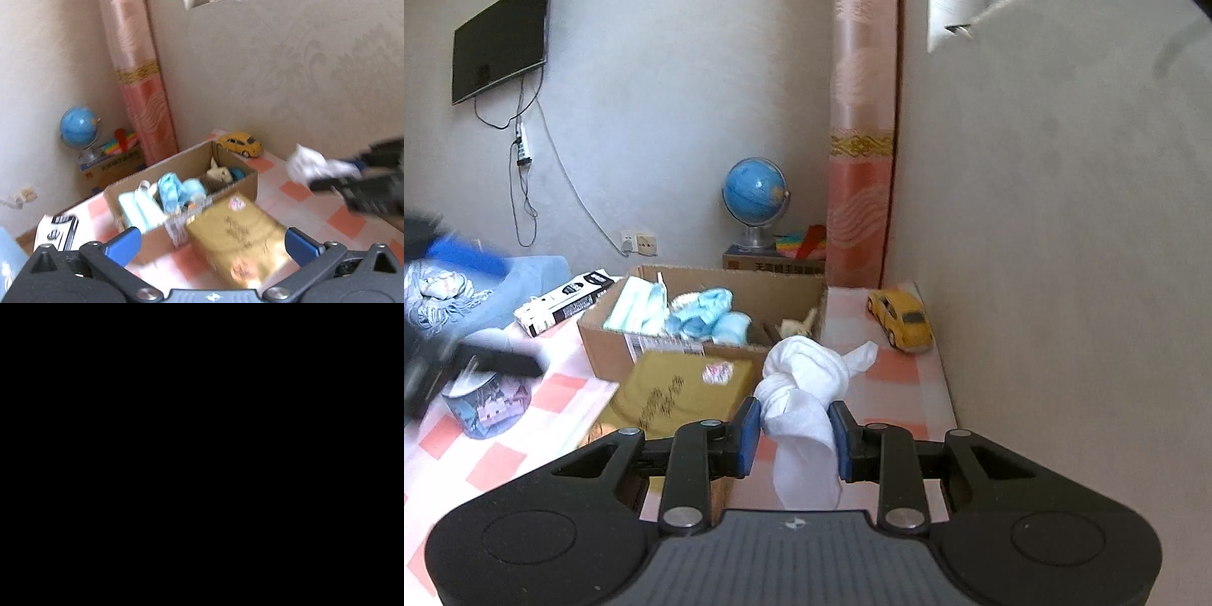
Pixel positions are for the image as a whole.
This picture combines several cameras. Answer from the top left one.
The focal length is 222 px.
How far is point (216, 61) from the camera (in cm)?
51.5
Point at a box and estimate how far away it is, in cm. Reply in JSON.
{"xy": [245, 185], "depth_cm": 34.1}
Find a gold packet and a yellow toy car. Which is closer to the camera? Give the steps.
Gold packet: at (242, 238), depth ≈ 25.2 cm
Yellow toy car: at (241, 144), depth ≈ 49.1 cm
Comparison: 25.2 < 49.1
Closer: gold packet
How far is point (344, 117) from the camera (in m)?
0.307
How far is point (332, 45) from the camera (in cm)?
25.9
